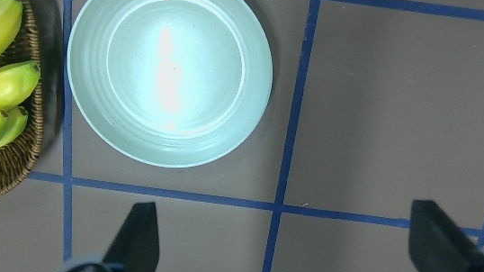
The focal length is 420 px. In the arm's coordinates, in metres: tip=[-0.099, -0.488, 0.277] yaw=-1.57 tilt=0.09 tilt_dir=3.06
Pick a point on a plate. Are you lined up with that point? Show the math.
Plate: at (170, 57)
Going straight down, the gripper lands at: (272, 70)
Gap right in the image ≈ -0.100 m
Gap up in the image ≈ 0.011 m
Image right, in the arm's axes = (cos(yaw), sin(yaw)) = (cos(-1.57), sin(-1.57)) = (0.001, -1.000)
Image up, in the arm's axes = (-sin(yaw), cos(yaw)) = (1.000, 0.001)
Move = gap right × image right + gap up × image up = -0.100 × (0.001, -1.000) + 0.011 × (1.000, 0.001) = (0.011, 0.100) m
Target = tip + move = (-0.099, -0.488) + (0.011, 0.100) = (-0.088, -0.388) m
Distance to move = √(0.011² + 0.100²) = 0.101 m
Lined up (within 0.02 m)? 0.101 ≥ 0.02, so no
